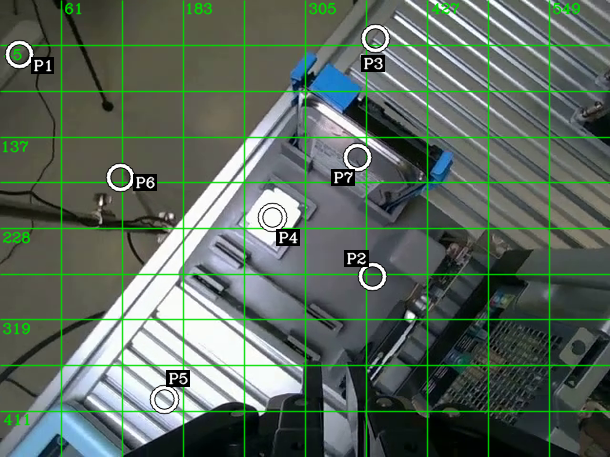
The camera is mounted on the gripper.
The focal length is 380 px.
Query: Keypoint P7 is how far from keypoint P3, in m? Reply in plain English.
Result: Straight line: 0.209 m.
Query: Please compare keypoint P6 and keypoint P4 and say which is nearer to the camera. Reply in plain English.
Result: I'd say keypoint P4.
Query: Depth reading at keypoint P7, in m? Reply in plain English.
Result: Approximately 0.265 m.
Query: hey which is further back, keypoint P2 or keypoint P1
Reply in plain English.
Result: Keypoint P1.
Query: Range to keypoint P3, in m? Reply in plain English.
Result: 0.400 m from the camera.
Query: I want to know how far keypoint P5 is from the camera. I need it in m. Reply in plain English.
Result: About 0.365 m.
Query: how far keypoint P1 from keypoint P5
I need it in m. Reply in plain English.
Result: Estimated: 1.413 m.
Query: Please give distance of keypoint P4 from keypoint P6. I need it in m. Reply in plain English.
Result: Looks like 1.070 m.
